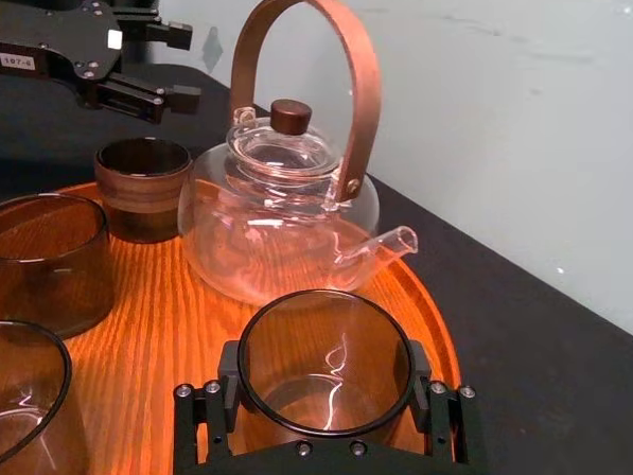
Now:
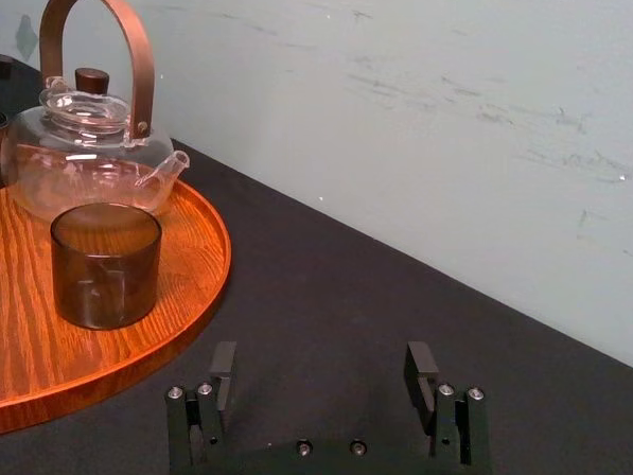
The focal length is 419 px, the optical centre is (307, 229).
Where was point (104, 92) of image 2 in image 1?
[303, 132]
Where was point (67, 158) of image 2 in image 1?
[250, 223]
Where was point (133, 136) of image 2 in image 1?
[339, 197]
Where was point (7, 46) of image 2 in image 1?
[197, 59]
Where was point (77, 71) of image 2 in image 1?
[274, 105]
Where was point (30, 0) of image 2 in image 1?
[222, 13]
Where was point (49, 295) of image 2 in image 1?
hidden
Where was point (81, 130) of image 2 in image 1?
[270, 185]
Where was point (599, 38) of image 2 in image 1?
out of view
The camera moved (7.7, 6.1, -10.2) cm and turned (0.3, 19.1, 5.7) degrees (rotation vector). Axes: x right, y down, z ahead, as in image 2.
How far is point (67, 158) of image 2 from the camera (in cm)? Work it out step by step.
Same point in image 1: (250, 223)
Lens distortion: small
Without the rotation = (250, 223) rotated by (-0.3, -19.1, -5.7) degrees = (95, 239)
Shift in y = 239 − 158 = 81 px
Pixels from centre = 239 − 229 = 10 px
Depth = (focal length × move down − pixels from centre × move ahead) / shift = (419 × 6.1 − 10 × (-10.2)) / 81 = (2555.9 − (-102)) / 81 = 2657.9 / 81 = 32.8 cm
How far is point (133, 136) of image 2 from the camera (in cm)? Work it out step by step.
Same point in image 1: (339, 197)
Lens distortion: small
Without the rotation = (339, 197) rotated by (-0.3, -19.1, -5.7) degrees = (194, 202)
Shift in y = 202 − 136 = 66 px
Pixels from centre = 202 − 229 = -27 px
Depth = (focal length × move down − pixels from centre × move ahead) / shift = (419 × 6.1 − (-27) × (-10.2)) / 66 = (2555.9 − 275.4) / 66 = 2280.5 / 66 = 34.6 cm
